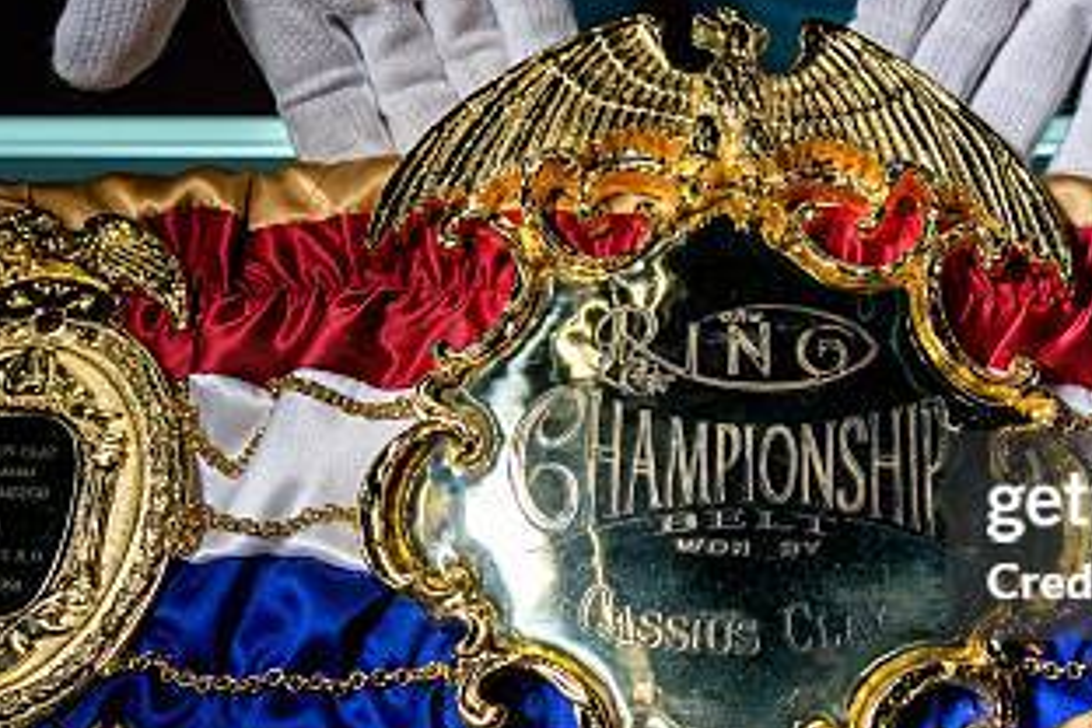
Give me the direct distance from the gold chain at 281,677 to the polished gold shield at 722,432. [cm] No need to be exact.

12 cm

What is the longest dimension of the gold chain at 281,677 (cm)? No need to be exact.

8 cm

